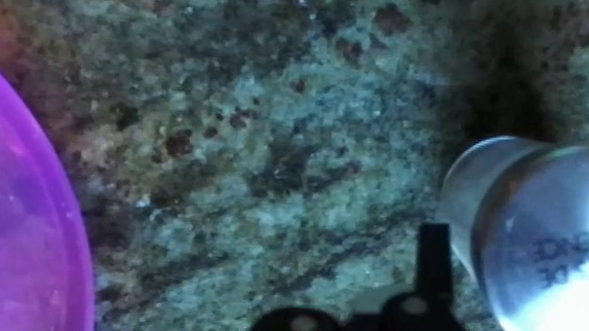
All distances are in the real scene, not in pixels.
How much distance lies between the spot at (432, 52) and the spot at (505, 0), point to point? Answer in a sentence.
Measured in 3D, the distance from the spot at (432, 52) to the spot at (505, 0) is 28 mm.
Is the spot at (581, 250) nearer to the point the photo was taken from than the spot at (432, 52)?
yep
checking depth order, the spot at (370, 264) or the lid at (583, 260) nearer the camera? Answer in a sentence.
Between the spot at (370, 264) and the lid at (583, 260), the one closer to the camera is the lid at (583, 260).
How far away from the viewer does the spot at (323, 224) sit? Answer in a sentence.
Relative to the camera, the spot at (323, 224) sits at a depth of 226 mm.
